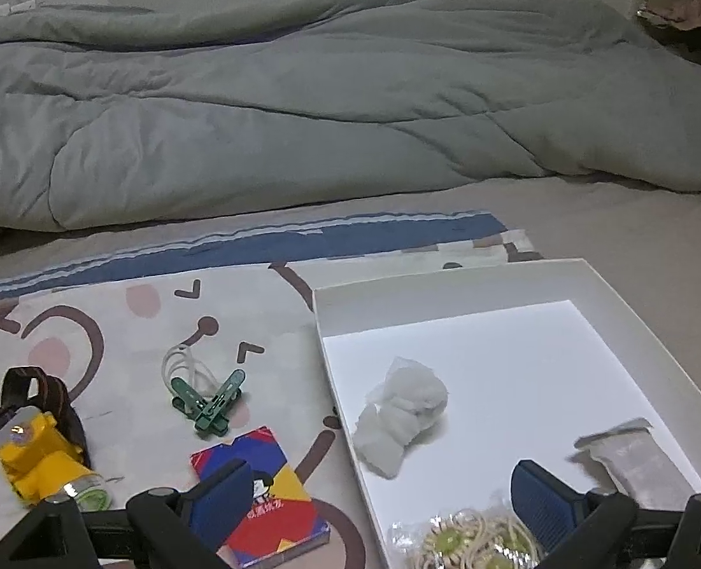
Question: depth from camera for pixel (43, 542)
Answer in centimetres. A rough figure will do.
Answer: Around 7 cm.

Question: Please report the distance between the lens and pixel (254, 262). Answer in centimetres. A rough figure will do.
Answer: Around 45 cm.

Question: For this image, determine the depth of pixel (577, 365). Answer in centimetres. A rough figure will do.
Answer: Around 38 cm.

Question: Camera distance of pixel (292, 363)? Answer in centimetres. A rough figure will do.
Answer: Around 38 cm.

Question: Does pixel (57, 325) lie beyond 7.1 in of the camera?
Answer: Yes.

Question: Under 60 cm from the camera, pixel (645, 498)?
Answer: Yes.

